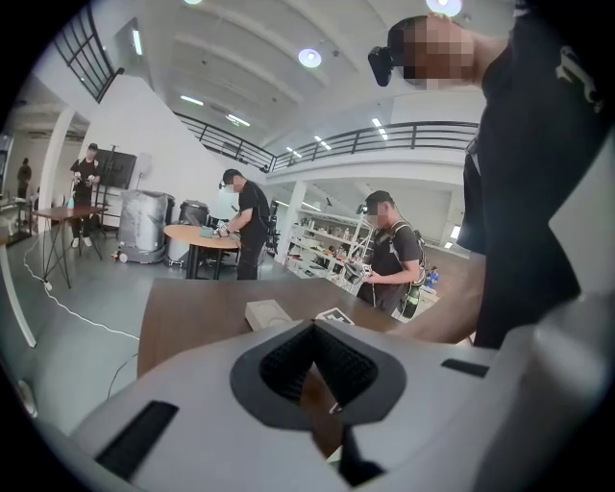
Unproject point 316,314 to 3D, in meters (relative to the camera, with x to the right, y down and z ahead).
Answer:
(0.031, 0.342, 0.690)

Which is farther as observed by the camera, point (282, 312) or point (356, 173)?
point (356, 173)

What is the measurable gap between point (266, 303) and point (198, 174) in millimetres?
3765

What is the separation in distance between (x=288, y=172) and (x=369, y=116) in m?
3.23

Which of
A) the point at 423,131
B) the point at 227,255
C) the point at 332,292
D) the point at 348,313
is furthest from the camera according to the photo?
the point at 227,255

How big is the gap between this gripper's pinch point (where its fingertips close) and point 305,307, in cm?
67.2

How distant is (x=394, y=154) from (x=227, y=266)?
3531 millimetres

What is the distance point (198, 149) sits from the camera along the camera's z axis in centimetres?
250.8

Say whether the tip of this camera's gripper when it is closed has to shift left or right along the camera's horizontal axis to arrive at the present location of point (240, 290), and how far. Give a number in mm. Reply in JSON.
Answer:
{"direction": "left", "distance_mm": 360}

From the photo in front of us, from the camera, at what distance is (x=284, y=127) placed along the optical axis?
518.0 cm

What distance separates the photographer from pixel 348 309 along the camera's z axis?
83.6cm

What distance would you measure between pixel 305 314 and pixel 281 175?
4474 mm

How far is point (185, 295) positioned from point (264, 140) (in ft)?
27.96

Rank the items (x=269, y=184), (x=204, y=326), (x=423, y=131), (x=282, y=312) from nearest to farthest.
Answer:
(x=204, y=326)
(x=282, y=312)
(x=423, y=131)
(x=269, y=184)

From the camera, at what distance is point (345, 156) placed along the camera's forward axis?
8.326 feet

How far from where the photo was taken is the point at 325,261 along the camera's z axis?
4357mm

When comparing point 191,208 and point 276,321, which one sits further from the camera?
point 191,208

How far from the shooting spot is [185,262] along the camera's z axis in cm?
184.9

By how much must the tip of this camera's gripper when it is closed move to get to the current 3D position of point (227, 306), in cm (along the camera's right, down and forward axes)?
(-35.1, 19.1, 41.6)

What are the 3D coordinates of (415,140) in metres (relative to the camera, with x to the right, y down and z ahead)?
(1.819, -1.843, 1.845)

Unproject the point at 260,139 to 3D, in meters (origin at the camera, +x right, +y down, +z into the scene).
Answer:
(-2.714, -5.878, 6.652)

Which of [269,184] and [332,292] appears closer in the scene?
[332,292]

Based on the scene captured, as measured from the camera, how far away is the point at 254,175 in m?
4.87

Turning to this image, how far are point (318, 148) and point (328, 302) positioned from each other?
13.858ft

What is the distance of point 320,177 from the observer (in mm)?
3030

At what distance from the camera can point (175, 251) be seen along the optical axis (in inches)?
67.99

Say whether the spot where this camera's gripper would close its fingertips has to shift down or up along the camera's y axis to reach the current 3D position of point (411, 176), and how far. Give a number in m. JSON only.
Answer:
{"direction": "up", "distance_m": 1.093}
